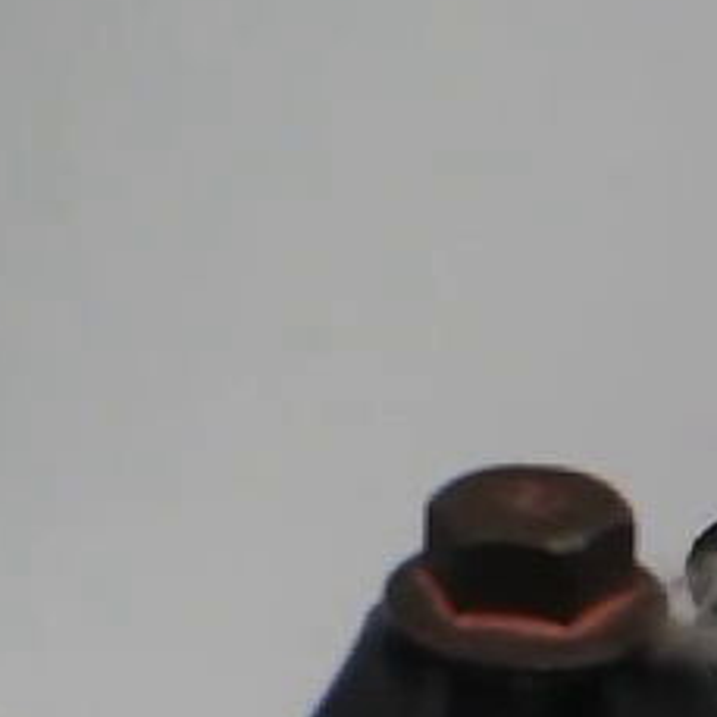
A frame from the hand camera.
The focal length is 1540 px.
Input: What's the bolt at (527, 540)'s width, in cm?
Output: 1.5 centimeters
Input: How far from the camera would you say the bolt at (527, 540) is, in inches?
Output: 4.2 inches
